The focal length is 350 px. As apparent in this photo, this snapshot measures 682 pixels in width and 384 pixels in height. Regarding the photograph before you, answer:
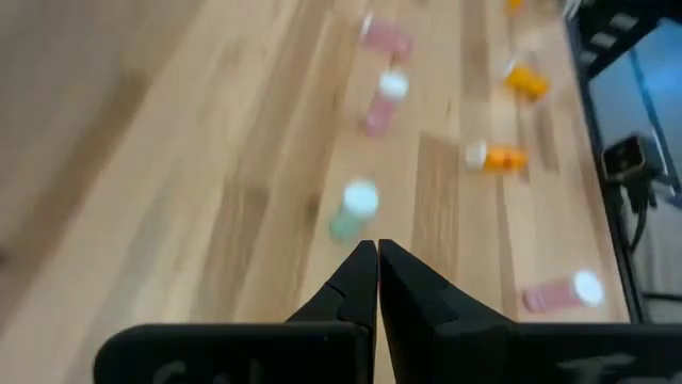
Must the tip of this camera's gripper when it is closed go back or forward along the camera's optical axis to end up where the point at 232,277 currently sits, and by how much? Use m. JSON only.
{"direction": "forward", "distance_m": 0.151}

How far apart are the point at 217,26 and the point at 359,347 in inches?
16.09

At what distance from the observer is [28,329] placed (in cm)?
21.5

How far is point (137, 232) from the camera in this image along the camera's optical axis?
257mm

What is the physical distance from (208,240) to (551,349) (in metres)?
0.266

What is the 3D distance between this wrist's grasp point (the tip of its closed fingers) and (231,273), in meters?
0.184

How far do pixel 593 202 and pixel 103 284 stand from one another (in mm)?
486

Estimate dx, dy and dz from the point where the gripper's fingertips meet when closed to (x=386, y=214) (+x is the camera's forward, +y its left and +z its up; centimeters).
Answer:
(21.0, -2.8, 0.1)

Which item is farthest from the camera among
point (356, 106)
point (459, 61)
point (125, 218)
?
point (459, 61)

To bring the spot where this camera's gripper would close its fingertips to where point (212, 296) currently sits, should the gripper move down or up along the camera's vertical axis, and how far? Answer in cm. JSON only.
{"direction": "down", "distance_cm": 5.5}

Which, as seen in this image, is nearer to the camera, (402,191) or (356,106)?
(402,191)

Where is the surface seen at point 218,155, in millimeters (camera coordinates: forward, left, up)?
(302, 110, 35)

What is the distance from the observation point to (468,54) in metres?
0.459

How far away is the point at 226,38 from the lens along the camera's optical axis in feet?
1.191

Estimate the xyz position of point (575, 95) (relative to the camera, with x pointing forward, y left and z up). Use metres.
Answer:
(0.483, -0.327, 0.141)

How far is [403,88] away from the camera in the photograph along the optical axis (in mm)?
310

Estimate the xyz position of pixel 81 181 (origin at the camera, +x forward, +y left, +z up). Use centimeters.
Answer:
(26.2, 20.2, 1.0)

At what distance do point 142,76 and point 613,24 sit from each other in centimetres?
83.1

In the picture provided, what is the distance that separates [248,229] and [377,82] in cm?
22.4

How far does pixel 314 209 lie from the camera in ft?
0.995

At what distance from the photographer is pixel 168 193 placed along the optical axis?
0.276 metres

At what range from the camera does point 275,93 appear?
0.348 m

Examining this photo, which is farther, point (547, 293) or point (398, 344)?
point (547, 293)

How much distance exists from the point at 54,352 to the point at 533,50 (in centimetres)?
62.7

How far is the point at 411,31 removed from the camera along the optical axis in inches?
17.71

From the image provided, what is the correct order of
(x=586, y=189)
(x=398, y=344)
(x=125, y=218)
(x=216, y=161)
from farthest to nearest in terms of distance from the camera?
(x=586, y=189)
(x=216, y=161)
(x=125, y=218)
(x=398, y=344)

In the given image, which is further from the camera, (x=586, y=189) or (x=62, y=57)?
(x=586, y=189)
